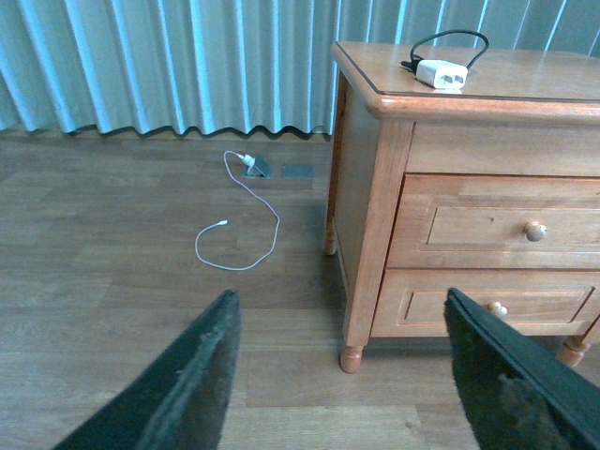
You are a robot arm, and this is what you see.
Q1. I'm wondering how far pixel (281, 227) is from pixel (52, 75). In cm, please. Leave out the unit.
A1. 120.6

Q2. Estimate how far from the lens pixel (172, 55) is. In cm, please. Leave out the unit.
A2. 148.9

Q3. pixel (555, 253) vs pixel (52, 75), which is further away
A3. pixel (52, 75)

Q4. Depth to pixel (490, 266), please. In cm, please. Leave out the unit.
A4. 54.6

Q5. For my depth test, please say which of pixel (281, 227) and pixel (197, 266) is the farther object.
A5. pixel (281, 227)

Q6. So how far away from us is pixel (37, 210) in this picture (cm)? Leave out the unit.
A6. 116.9

Q7. Straight-line distance, pixel (490, 266) to pixel (37, 210) (cm)? Leave out the unit.
A7. 127.8

